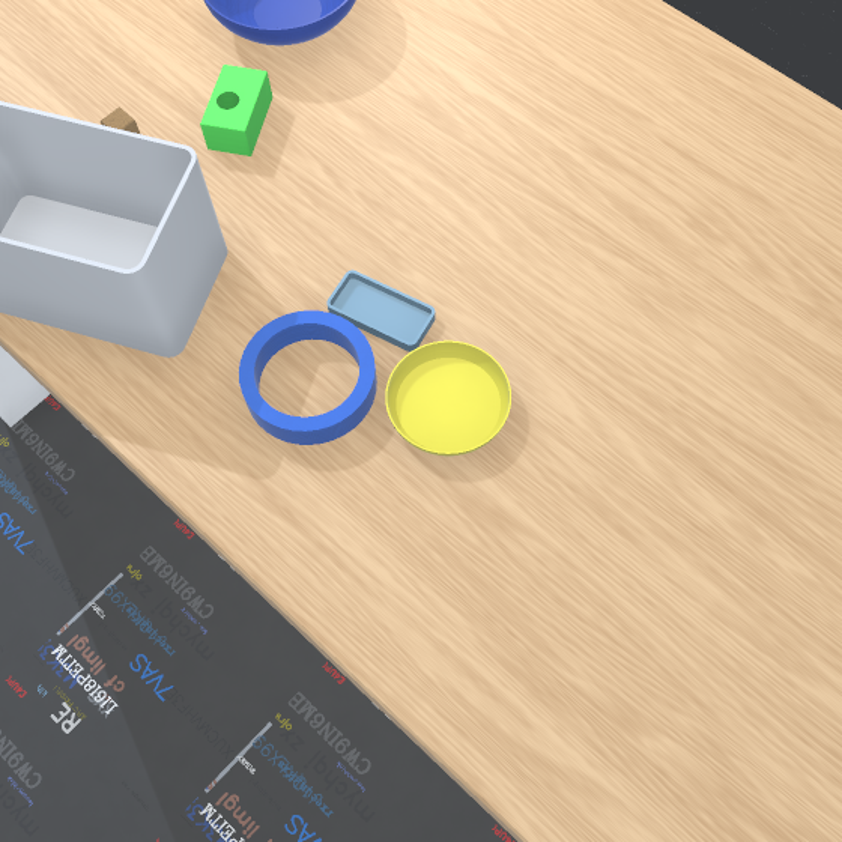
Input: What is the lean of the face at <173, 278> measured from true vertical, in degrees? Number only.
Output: 0
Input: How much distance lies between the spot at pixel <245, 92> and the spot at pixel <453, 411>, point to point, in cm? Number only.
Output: 32
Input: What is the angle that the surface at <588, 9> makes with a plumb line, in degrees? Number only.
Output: 90
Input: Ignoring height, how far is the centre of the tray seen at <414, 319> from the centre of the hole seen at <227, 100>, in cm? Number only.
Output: 22
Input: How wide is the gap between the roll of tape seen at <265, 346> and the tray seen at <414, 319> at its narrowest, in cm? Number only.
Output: 1
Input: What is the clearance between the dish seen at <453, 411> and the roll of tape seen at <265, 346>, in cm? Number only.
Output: 1
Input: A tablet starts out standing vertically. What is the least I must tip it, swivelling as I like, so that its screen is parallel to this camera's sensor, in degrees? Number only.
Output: 65
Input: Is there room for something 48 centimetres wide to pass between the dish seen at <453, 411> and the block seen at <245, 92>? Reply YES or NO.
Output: NO.
